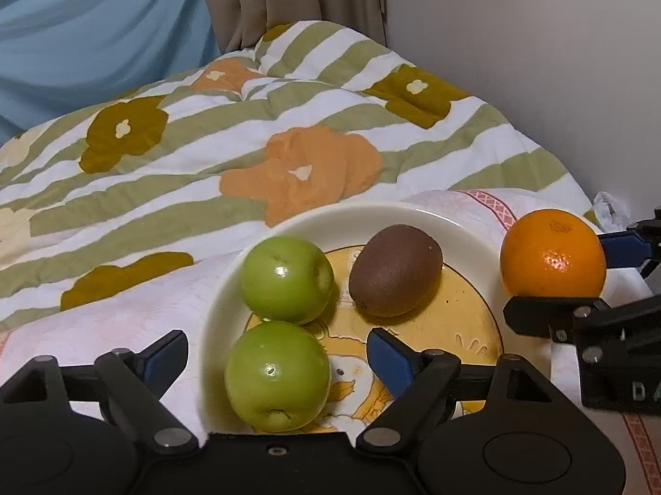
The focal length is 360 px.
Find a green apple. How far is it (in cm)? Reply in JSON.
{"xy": [277, 368], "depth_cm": 14.6}
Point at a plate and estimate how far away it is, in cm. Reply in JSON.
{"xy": [462, 320], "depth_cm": 19.6}
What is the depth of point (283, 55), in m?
0.90
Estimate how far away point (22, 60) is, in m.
0.92
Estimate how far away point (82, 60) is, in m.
1.03
